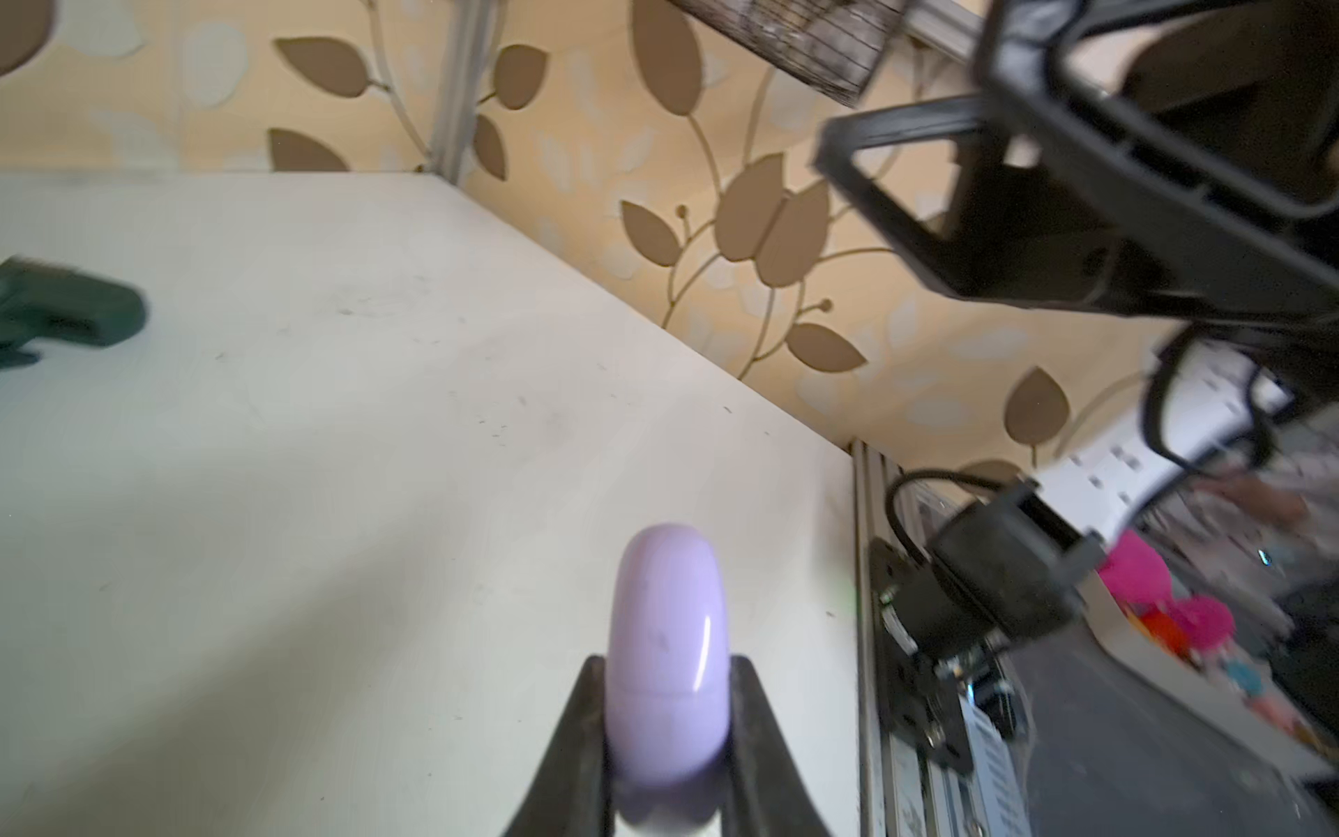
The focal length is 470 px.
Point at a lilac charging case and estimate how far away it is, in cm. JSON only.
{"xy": [667, 664], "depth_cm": 7.2}
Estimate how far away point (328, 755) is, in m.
0.190
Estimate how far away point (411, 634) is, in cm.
23.5
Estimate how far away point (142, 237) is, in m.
0.345
